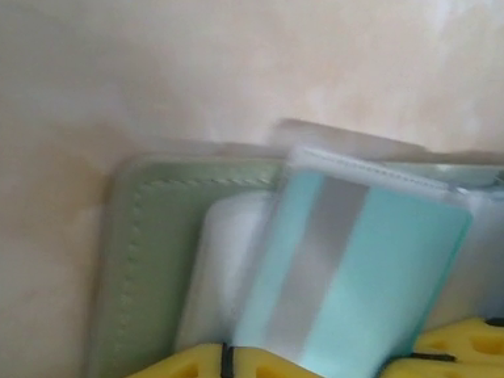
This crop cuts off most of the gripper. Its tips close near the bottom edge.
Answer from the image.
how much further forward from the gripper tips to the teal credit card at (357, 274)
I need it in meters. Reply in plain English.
The approach depth from the fingertips to the teal credit card at (357, 274) is about 0.018 meters.
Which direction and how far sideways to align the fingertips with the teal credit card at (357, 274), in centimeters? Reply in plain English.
Seen from the wrist camera, the teal credit card at (357, 274) is offset from the fingertips by 2.6 centimeters right.
